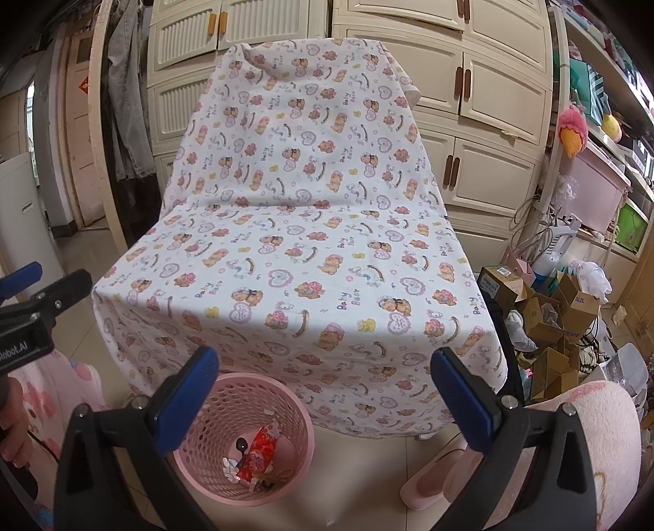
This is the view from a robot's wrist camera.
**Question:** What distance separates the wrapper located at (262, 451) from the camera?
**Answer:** 431 millimeters.

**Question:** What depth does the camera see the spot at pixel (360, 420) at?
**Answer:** 412 millimeters.

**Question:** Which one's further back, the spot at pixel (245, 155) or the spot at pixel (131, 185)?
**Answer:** The spot at pixel (131, 185).

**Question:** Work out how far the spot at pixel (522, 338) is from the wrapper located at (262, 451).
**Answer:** 744 millimeters.

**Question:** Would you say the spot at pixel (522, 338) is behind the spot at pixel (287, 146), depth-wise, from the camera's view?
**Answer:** Yes.

